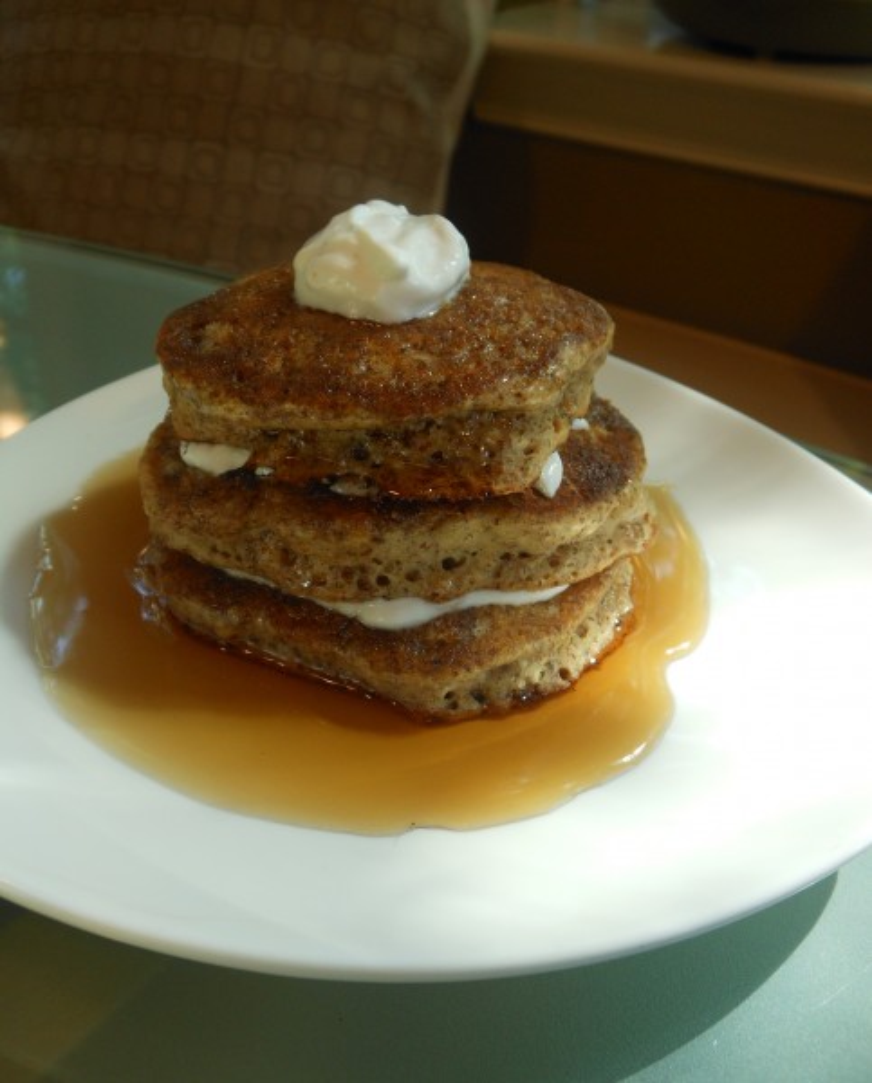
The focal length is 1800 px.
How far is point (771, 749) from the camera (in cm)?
34.1
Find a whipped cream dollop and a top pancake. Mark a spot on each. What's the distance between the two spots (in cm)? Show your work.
Whipped cream dollop: pixel (381, 264), depth: about 35.4 cm
Top pancake: pixel (374, 360), depth: about 34.7 cm
Gap across the image: about 2.0 cm
Depth gap = 35.4 - 34.7 = 0.7 cm
Distance = sqrt(gap across the image^2 + depth gap^2) = sqrt(2.0^2 + 0.7^2) = 2.1 cm
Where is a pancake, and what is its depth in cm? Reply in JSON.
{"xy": [408, 531], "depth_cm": 35.6}
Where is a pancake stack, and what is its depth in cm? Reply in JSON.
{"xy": [398, 490], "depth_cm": 35.6}
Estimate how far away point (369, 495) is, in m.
0.36
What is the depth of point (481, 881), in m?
0.31
